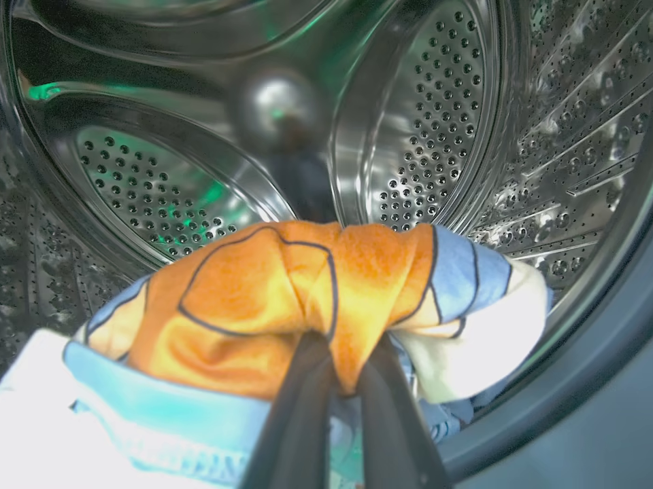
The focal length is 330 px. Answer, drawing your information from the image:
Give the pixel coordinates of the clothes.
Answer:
(273,299)

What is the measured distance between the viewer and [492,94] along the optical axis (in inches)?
13.91

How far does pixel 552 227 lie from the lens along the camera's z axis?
0.293 meters

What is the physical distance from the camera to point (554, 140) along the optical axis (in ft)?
0.962

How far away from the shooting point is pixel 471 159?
1.263 feet

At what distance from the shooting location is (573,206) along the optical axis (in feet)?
0.894

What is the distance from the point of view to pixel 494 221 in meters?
0.367

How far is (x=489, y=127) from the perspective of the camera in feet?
1.207
